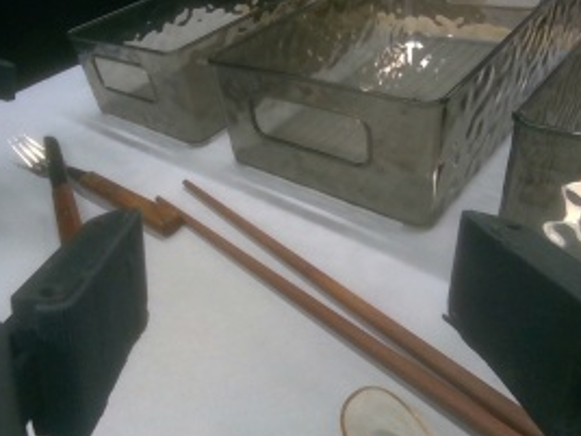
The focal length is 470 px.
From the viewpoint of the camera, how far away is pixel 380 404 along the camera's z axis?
189mm

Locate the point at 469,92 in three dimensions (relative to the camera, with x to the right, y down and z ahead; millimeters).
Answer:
(85, -60, 231)

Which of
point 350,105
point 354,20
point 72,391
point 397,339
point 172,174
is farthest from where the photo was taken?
point 354,20

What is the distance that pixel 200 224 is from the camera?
282 millimetres

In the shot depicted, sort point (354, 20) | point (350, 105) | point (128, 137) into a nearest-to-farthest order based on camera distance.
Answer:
point (350, 105)
point (128, 137)
point (354, 20)

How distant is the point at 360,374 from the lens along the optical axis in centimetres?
19.9

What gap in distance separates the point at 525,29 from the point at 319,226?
6.22 inches

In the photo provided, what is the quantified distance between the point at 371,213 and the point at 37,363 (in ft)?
0.752

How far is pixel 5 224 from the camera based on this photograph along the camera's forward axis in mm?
314

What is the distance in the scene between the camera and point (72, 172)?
1.112 ft

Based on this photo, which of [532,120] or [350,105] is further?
[350,105]

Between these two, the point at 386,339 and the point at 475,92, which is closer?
the point at 386,339

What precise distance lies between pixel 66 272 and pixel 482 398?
0.165m

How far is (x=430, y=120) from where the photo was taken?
0.709 feet

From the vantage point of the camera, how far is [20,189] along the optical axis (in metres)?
0.347

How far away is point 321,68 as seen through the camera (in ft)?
1.277

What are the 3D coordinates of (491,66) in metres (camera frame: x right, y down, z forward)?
(0.100, -0.076, 0.241)

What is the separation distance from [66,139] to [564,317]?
417 millimetres

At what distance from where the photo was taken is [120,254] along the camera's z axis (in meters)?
0.082

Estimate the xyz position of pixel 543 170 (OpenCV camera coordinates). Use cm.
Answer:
(10.0, -1.9, 19.4)

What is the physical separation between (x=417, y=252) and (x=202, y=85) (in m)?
0.196

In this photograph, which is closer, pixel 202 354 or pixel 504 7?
pixel 202 354

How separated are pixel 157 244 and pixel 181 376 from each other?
9.6 cm
